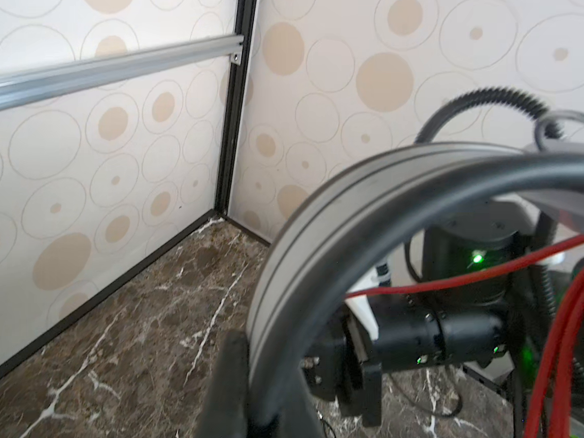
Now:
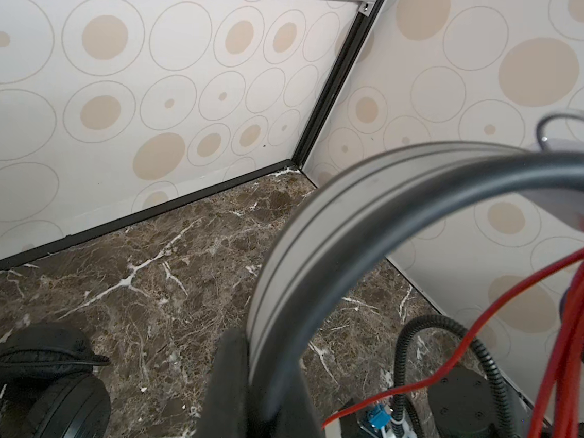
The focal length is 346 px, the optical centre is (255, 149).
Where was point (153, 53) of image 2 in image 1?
[18, 170]
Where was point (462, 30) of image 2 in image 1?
[318, 59]
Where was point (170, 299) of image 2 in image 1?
[101, 412]
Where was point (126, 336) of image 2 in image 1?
out of view
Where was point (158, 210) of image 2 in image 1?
[77, 315]
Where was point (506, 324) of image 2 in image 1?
hidden
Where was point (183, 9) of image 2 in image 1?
[38, 120]
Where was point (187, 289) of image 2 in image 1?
[119, 392]
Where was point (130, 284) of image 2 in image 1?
[53, 412]
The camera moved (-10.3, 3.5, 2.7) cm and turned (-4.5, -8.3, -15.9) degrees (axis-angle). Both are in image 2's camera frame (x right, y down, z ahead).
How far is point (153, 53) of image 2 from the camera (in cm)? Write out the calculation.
Match in image 1: (18, 170)
Lens distortion: small
With the camera's turn undone = (18, 170) rotated by (4.5, 8.3, 15.9) degrees = (90, 88)
Shift in x = 90 - 153 = -63 px
Pixels from centre = 90 - 255 = -165 px
Depth = (focal length * move right - pixels from centre * move ahead) / shift = (346 * (-10.3) - (-165) * 2.7) / (-63) = (-3563.8 - (-445.5)) / (-63) = -3118.3 / (-63) = 49.5 cm
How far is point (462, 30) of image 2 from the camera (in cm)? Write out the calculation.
Match in image 1: (318, 59)
Lens distortion: small, but non-square pixels can throw off triangulation
Depth ~ 63.6 cm
